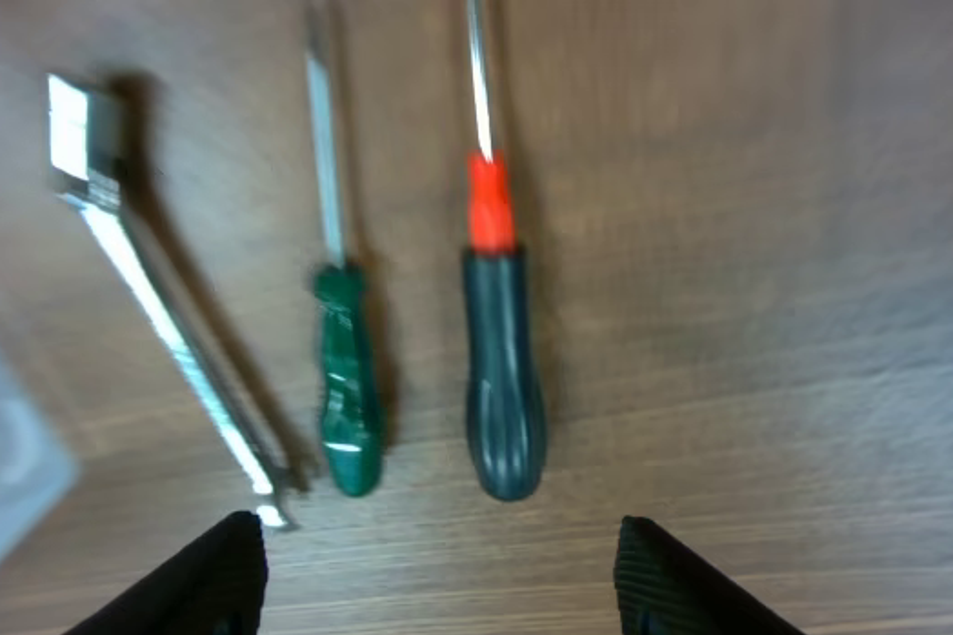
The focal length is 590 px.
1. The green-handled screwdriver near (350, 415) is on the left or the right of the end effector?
Left.
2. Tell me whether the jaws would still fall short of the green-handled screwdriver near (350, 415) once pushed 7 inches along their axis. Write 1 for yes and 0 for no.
0
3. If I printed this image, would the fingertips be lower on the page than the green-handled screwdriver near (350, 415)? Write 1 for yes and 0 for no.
1.
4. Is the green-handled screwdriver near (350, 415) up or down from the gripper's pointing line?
Down.
